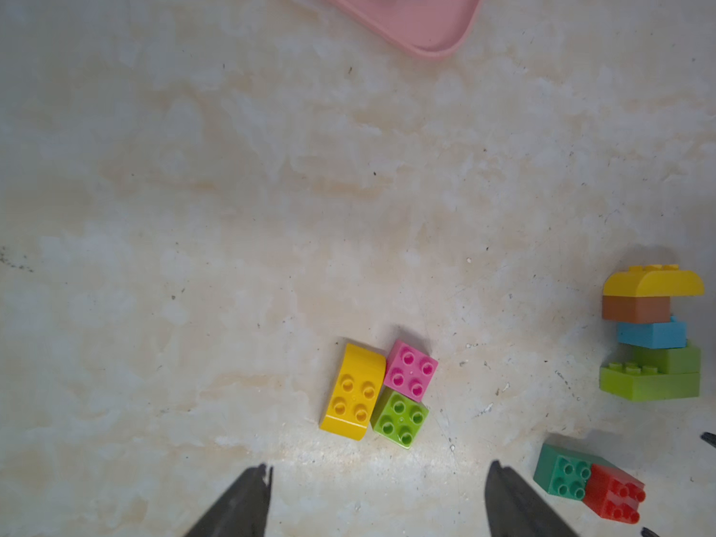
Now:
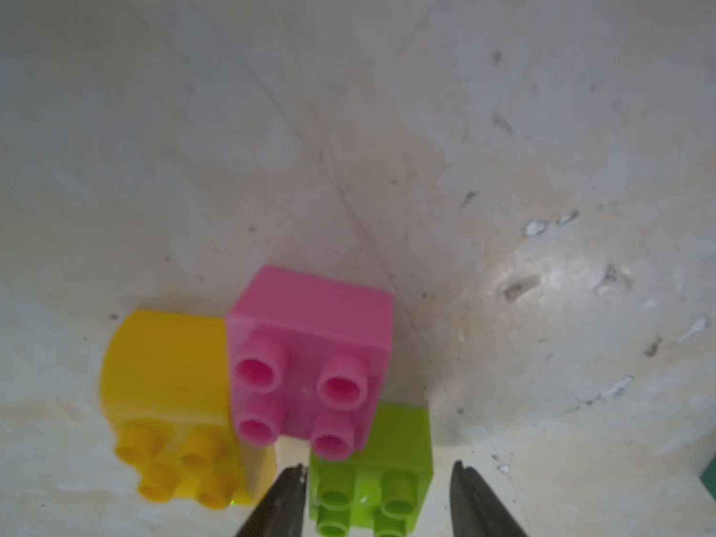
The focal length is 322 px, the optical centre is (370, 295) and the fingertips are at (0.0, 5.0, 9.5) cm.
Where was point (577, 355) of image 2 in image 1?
[478, 391]
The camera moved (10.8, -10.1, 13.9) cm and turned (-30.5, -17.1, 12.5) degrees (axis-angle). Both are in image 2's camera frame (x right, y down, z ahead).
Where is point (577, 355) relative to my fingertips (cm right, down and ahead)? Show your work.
Same point in image 1: (478, 391)
Lens distortion: small, but non-square pixels can throw off triangulation
Estimated depth ≈ 7.8 cm
Right of the camera ≈ 5.0 cm
Down from the camera ≈ 1.3 cm
From the fingertips = (right, down, depth) − fingertips = (5.0, 1.3, 7.8) − (0.0, 5.0, 9.5) = (5.0, -3.7, -1.7) cm
Between the fingers? no
